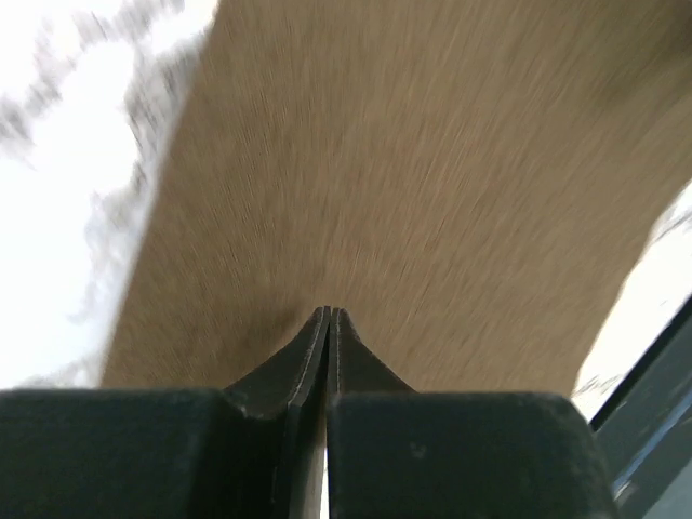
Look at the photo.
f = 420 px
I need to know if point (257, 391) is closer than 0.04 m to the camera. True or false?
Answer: False
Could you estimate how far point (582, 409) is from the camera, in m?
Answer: Approximately 0.268 m.
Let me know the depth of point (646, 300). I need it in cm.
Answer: About 25.6 cm from the camera.
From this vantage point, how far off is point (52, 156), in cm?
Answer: 12.6 cm from the camera.
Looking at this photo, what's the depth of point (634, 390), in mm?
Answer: 285 mm or so.
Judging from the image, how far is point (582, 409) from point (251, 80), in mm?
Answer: My estimate is 271 mm.
